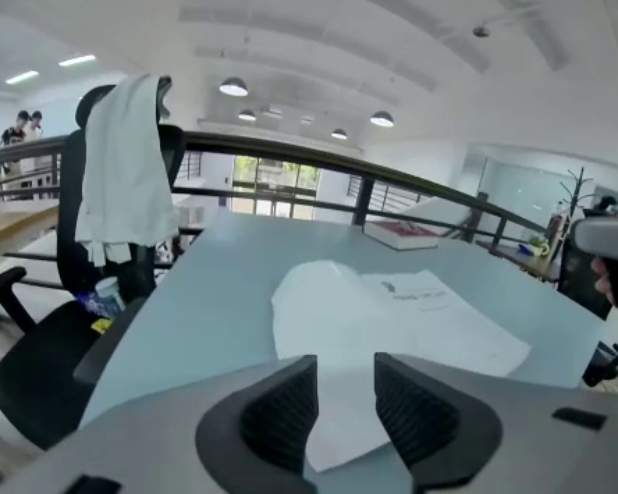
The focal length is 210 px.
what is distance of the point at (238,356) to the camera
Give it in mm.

The depth is 200 mm.

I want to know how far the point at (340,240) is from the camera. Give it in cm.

That's 61.8 cm.

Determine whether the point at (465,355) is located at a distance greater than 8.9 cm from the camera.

Yes.

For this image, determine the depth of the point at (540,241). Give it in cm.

116.6 cm from the camera.

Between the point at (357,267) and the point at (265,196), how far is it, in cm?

I'd say 62.2 cm.

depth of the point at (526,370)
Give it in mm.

I'd estimate 164 mm.

